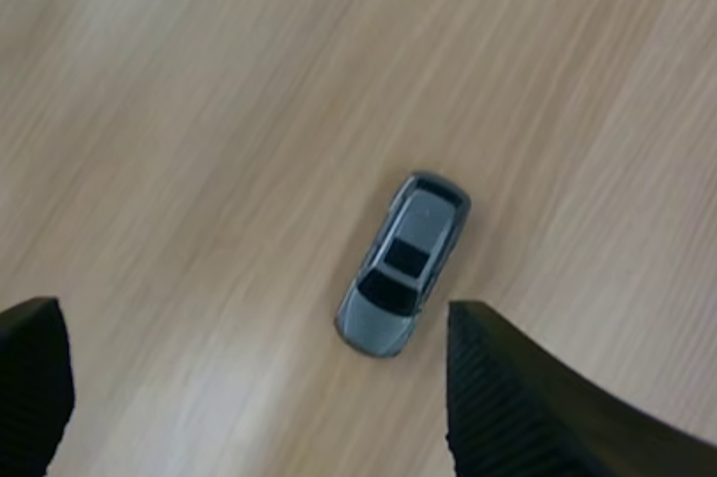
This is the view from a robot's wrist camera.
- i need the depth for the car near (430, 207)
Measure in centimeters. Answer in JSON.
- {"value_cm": 23.9}
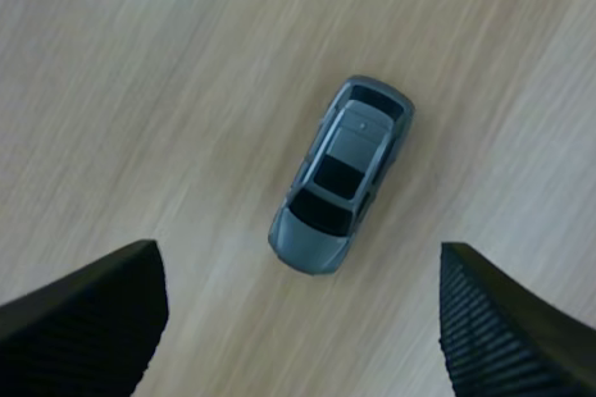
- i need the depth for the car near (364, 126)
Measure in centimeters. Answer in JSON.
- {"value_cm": 15.4}
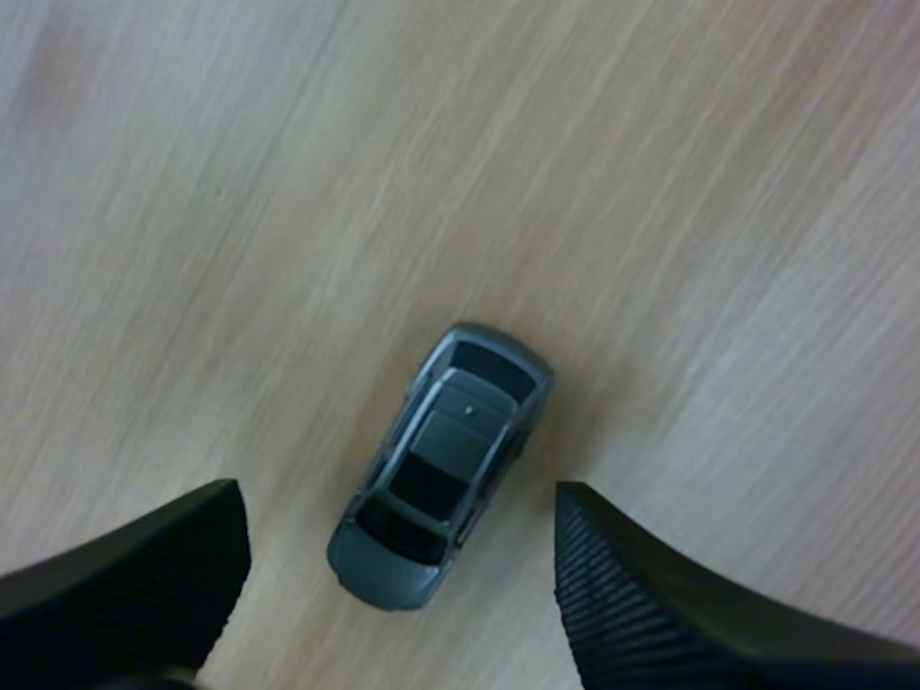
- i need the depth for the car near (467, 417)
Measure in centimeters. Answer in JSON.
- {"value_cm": 10.9}
